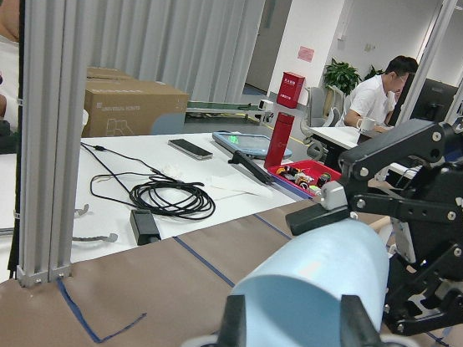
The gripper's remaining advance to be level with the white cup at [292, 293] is four centimetres.
